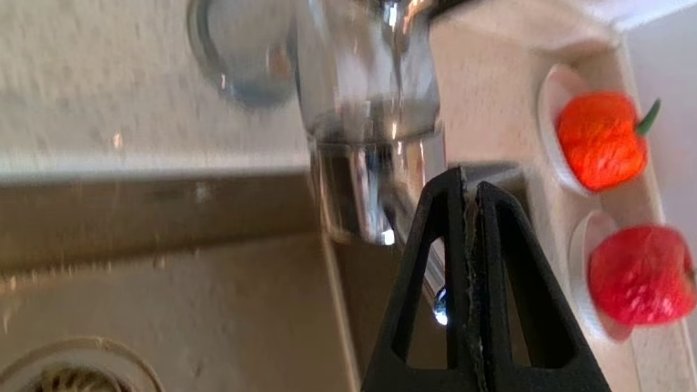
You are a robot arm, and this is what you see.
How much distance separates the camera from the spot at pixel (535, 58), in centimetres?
45.3 centimetres
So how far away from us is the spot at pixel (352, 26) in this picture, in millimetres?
190 millimetres
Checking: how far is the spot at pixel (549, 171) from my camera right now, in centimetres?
43.9 centimetres
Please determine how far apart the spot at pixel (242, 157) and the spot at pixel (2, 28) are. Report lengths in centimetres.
8.7 centimetres
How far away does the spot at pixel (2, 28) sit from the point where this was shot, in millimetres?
192 millimetres
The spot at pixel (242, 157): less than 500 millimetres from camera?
Yes
